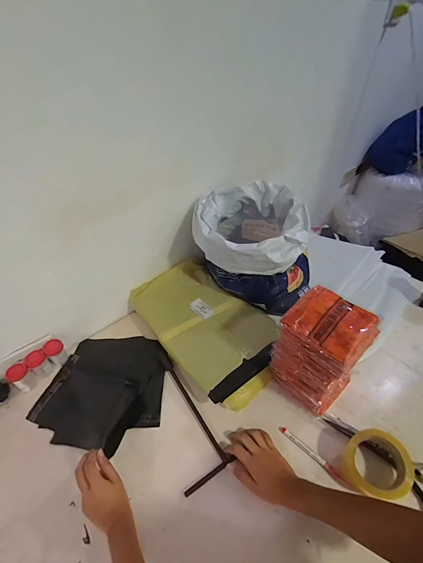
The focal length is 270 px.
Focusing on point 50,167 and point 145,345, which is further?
point 145,345

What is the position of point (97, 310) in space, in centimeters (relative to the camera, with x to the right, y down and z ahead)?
(-32.5, 8.3, 77.3)

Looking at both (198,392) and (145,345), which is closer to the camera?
(198,392)

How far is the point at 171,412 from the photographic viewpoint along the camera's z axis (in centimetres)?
61.0

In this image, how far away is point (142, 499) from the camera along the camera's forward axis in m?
0.491

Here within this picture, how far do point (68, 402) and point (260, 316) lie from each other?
49.8 centimetres

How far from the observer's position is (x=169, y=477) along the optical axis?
0.522 metres

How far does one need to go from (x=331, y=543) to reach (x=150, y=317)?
0.567 m

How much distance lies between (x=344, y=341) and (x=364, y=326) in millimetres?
57

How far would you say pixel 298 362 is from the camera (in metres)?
0.534

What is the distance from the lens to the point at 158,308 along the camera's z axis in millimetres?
758

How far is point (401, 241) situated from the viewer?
1311 millimetres

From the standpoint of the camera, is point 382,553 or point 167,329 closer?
point 382,553

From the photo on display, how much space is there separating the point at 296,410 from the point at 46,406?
57.0cm

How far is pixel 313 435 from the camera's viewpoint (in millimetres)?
556

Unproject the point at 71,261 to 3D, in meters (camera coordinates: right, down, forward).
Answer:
(-0.365, -0.053, 0.709)

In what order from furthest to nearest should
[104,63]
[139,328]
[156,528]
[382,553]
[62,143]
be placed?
[139,328] > [62,143] > [104,63] > [156,528] > [382,553]

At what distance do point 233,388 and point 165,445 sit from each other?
0.596ft

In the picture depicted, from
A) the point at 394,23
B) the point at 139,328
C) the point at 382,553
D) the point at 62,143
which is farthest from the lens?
the point at 394,23

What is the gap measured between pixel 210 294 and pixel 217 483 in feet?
1.435

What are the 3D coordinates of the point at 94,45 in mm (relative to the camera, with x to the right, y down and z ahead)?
(-234, -473, 546)

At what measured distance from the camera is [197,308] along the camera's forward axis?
75.7cm

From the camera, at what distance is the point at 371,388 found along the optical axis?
0.631 metres
